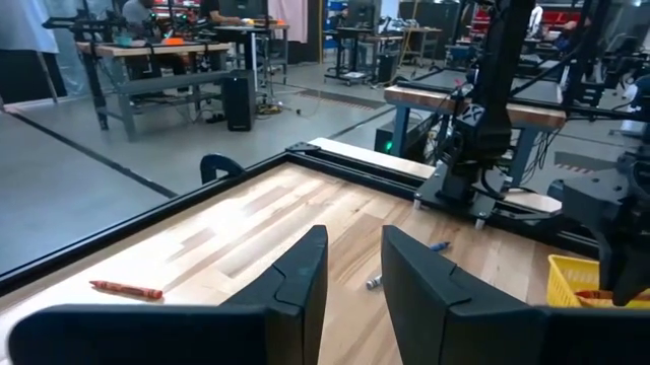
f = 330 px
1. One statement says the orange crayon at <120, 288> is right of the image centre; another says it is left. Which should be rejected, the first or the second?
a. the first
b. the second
a. the first
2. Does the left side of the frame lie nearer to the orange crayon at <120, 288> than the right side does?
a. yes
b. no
a. yes
